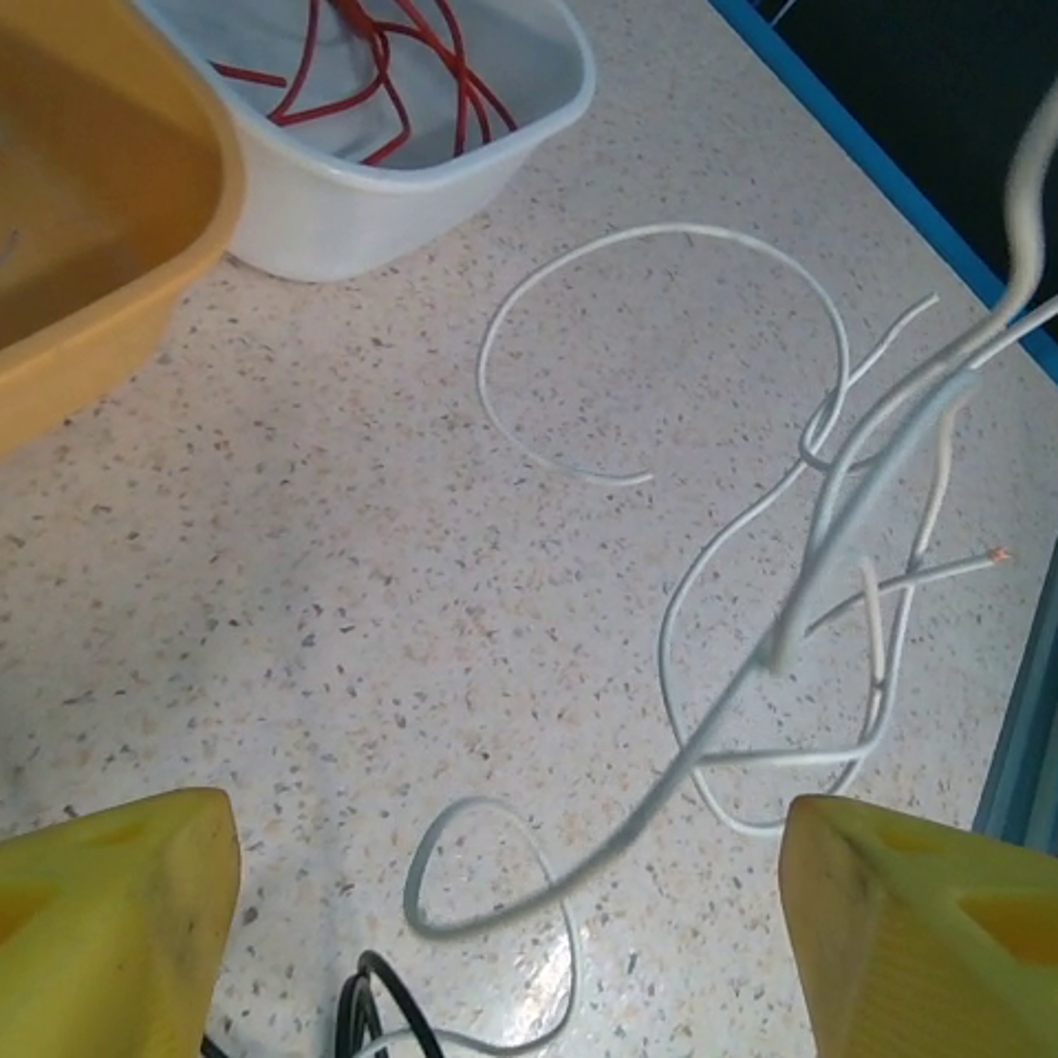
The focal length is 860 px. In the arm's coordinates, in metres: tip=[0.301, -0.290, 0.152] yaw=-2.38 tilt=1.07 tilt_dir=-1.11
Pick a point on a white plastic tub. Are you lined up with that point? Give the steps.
White plastic tub: pixel (327, 219)
Going straight down, the gripper lands at: (231, 931)
Offset right in the image ≈ -0.012 m (as if seen from straight overhead; perspective puts the point's pixel right of the landing spot)
Offset up in the image ≈ 0.184 m
Image right, in the arm's axes = (cos(yaw), sin(yaw)) = (cos(-2.38), sin(-2.38)) = (-0.724, -0.690)
Image up, in the arm's axes = (-sin(yaw), cos(yaw)) = (0.690, -0.724)
Move = offset right * image right + offset up * image up = -0.012 * (-0.724, -0.690) + 0.184 * (0.690, -0.724) = (0.136, -0.125) m
Target = tip + move = (0.301, -0.290) + (0.136, -0.125) = (0.437, -0.415) m
Length of the move = sqrt(0.136^2 + (-0.125)^2) = 0.185 m
Lined up (within 0.02 m)? 0.185 >= 0.02, so no
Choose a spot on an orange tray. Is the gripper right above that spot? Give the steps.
Orange tray: pixel (115, 177)
Going straight down, the gripper lands at: (231, 931)
Offset right in the image ≈ -0.070 m
Offset up in the image ≈ 0.192 m
Image right, in the arm's axes = (cos(yaw), sin(yaw)) = (cos(-2.38), sin(-2.38)) = (-0.724, -0.690)
Image up, in the arm's axes = (-sin(yaw), cos(yaw)) = (0.690, -0.724)
Move = offset right * image right + offset up * image up = -0.070 * (-0.724, -0.690) + 0.192 * (0.690, -0.724) = (0.183, -0.091) m
Target = tip + move = (0.301, -0.290) + (0.183, -0.091) = (0.484, -0.381) m
Length of the move = sqrt(0.183^2 + (-0.091)^2) = 0.204 m
Lined up (within 0.02 m)? 0.204 >= 0.02, so no
